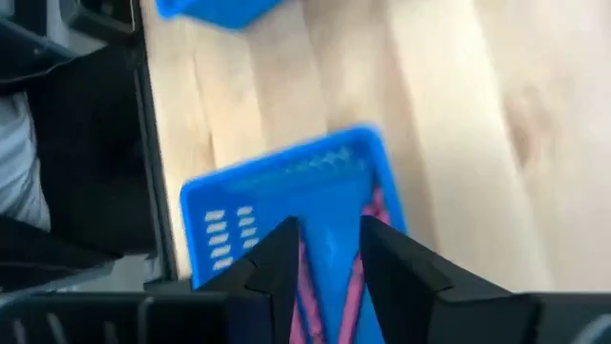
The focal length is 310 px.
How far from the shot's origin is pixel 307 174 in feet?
0.544

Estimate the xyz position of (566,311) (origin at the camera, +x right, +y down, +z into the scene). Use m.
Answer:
(0.030, 0.016, 0.035)

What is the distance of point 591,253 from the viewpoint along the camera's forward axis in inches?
5.27

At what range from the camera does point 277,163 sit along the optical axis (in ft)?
0.465

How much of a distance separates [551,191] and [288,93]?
152 mm

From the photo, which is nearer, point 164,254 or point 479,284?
point 479,284

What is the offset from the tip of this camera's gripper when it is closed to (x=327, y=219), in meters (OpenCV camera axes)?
(0.004, 0.009, 0.078)

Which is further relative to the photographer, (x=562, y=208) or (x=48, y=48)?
(x=48, y=48)

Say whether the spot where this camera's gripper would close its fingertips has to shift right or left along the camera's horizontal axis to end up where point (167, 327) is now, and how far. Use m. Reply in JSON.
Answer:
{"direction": "left", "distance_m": 0.026}

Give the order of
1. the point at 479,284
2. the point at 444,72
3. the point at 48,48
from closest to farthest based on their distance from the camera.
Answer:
the point at 479,284, the point at 444,72, the point at 48,48

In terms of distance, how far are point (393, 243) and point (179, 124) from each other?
21.5cm

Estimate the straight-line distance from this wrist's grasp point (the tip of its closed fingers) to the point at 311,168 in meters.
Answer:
0.053

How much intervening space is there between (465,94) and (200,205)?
15.2cm

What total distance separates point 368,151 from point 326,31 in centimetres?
10.1

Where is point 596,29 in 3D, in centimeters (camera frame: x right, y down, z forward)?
(13.0, -6.4, 13.7)

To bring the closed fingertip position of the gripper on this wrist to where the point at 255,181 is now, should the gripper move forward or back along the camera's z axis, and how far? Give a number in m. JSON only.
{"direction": "forward", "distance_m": 0.055}

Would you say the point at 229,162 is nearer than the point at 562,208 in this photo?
No

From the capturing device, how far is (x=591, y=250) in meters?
0.134

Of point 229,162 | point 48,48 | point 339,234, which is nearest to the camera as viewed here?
point 339,234

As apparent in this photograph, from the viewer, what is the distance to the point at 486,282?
0.204 ft

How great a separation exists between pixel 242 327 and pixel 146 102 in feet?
0.901

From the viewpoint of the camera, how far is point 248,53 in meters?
0.220

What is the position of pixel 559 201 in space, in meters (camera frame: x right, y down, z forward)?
(0.117, 0.012, 0.139)

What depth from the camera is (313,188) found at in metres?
0.192

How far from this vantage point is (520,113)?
147 millimetres

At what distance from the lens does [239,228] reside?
7.54 inches

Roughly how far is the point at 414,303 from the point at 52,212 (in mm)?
747
